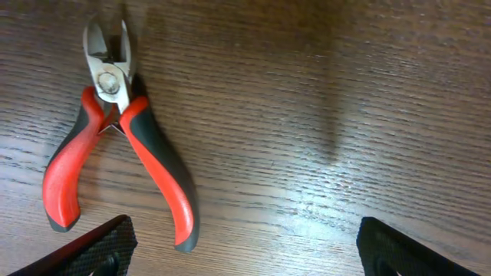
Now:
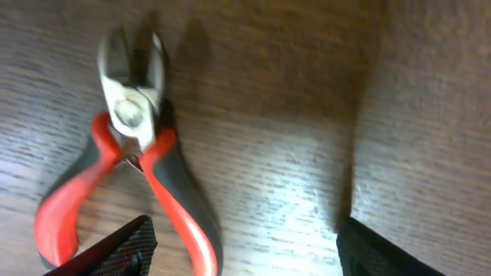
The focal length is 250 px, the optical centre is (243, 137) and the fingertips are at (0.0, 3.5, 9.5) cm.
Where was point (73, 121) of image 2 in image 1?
[69, 99]
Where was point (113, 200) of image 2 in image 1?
[106, 167]
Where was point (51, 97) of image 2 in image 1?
[50, 80]
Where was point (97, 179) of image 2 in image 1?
[89, 143]
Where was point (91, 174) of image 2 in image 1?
[84, 137]
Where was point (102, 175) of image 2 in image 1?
[92, 139]
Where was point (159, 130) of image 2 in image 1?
[134, 98]
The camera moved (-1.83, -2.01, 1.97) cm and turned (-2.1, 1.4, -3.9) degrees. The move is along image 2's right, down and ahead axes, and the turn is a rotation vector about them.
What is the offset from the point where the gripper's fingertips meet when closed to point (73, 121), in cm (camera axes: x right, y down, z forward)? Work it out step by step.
Same point in image 1: (69, 99)
Lens distortion: small
Without the rotation = (69, 99) rotated by (2.1, -1.4, 3.9) degrees = (62, 77)
Parallax in y = 77 − 121 = -44 px
Pixels from centre = 77 − 137 = -60 px
Depth = (focal length × move down − pixels from centre × move ahead) / parallax = (250 × (-2.01) − (-60) × 1.97) / (-44) = (-502.5 − (-118.2)) / (-44) = -384.3 / (-44) = 8.7 cm
Right of the camera = (x − centre x) × depth / focal length = (73 − 243) × 8.7 / 250 = -5.9 cm
Down from the camera = (y − centre y) × depth / focal length = (121 − 137) × 8.7 / 250 = -0.6 cm
From the fingertips = (right, down, depth) − fingertips = (-5.9, -0.6, 8.7) − (0.0, 3.5, 9.5) = (-5.9, -4.1, -0.8) cm
If I closed now, would that point be between the fingertips? no
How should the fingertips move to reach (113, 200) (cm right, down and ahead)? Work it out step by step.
Same point in image 1: (106, 167)
Lens distortion: small
Without the rotation = (106, 167) rotated by (2.1, -1.4, 3.9) degrees = (97, 148)
Parallax in y = 148 − 200 = -52 px
Pixels from centre = 148 − 137 = 11 px
Depth = (focal length × move down − pixels from centre × move ahead) / parallax = (250 × (-2.01) − 11 × 1.97) / (-52) = (-502.5 − 21.67) / (-52) = -524.17 / (-52) = 10.1 cm
Right of the camera = (x − centre x) × depth / focal length = (113 − 243) × 10.1 / 250 = -5.3 cm
Down from the camera = (y − centre y) × depth / focal length = (200 − 137) × 10.1 / 250 = 2.5 cm
From the fingertips = (right, down, depth) − fingertips = (-5.3, 2.5, 10.1) − (0.0, 3.5, 9.5) = (-5.3, -1.0, 0.6) cm
If I closed now, would that point be between the fingertips? no
